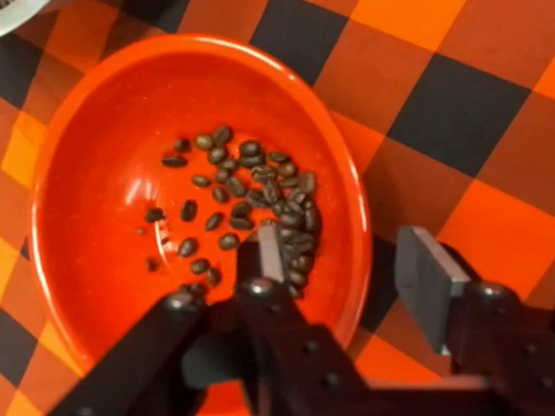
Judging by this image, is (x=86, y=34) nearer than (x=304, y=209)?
No

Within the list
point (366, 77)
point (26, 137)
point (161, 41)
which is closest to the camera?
point (161, 41)

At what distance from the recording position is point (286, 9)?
0.249 metres

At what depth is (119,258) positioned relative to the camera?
0.271 meters

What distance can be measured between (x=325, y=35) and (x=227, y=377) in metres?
0.174

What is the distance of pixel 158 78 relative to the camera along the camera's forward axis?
0.234 metres

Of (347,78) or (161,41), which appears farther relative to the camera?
(347,78)

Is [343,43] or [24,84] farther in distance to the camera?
[24,84]

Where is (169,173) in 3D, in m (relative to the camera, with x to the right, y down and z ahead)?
(-0.056, -0.018, 0.269)

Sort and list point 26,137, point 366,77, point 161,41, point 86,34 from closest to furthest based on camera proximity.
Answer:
point 161,41 < point 366,77 < point 86,34 < point 26,137

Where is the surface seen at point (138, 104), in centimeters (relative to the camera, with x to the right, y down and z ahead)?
(-6.6, -4.9, 24.7)

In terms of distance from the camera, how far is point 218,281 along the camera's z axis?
0.862ft

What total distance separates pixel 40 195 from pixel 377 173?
0.512 feet

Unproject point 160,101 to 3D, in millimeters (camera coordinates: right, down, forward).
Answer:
(-56, -51, 248)

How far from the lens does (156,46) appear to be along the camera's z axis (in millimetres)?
215

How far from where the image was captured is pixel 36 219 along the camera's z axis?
24.3cm

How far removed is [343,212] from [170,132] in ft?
0.317

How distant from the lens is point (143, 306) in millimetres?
270

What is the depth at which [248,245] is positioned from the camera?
0.158m

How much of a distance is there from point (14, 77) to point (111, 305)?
16.1 cm

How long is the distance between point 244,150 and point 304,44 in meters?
0.056

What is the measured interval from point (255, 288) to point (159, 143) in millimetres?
158

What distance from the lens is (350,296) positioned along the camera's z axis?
190 mm
